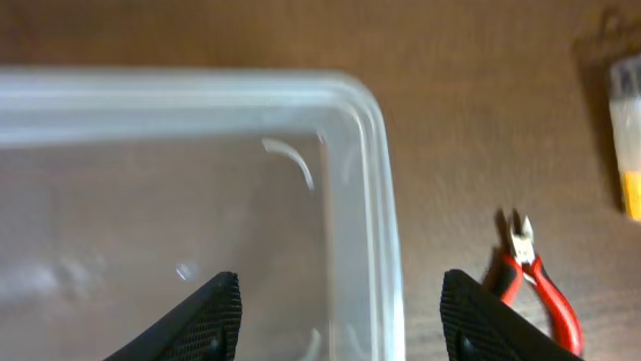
How far do the fingertips need to slide left or right to match up with the pliers? Use metres. Answer: right by 0.120
